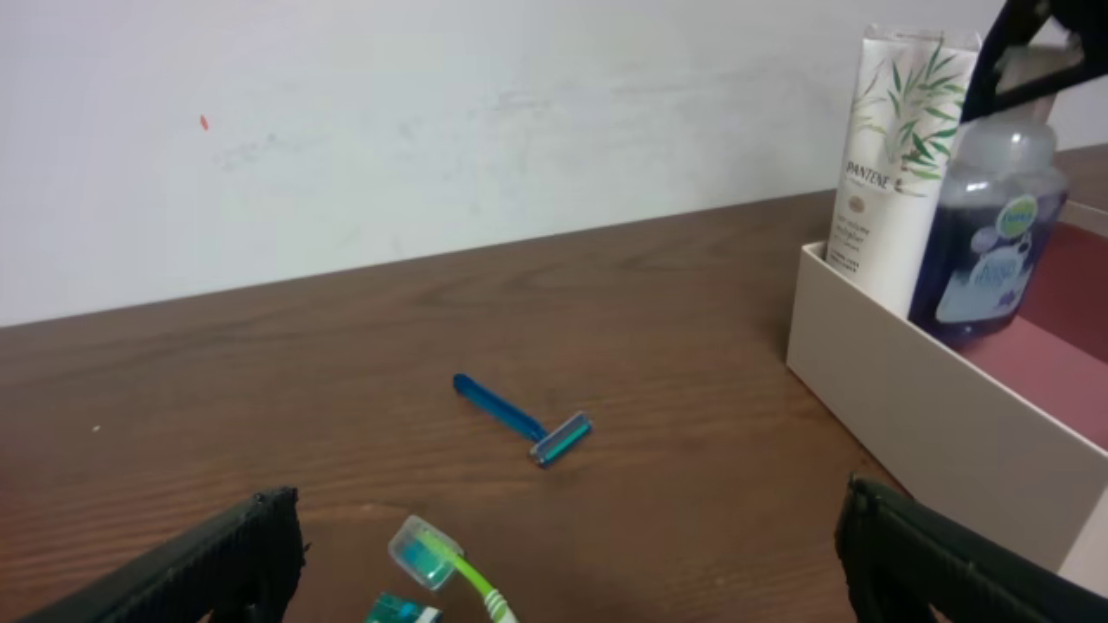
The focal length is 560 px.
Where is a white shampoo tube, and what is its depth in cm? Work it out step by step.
Location: (918, 61)
Opposite edges: (844, 149), (941, 175)
Size in pixels = √((941 − 844)² + (175 − 149)²) = 100 px
Physical size ≈ 4.8 cm
Depth = focal length × physical size / size in pixels = 560 × 4.8 / 100 = 26.9 cm
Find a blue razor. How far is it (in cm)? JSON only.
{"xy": [556, 442], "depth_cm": 33.6}
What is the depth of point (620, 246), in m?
0.582
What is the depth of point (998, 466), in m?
0.234
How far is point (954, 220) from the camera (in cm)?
31.0
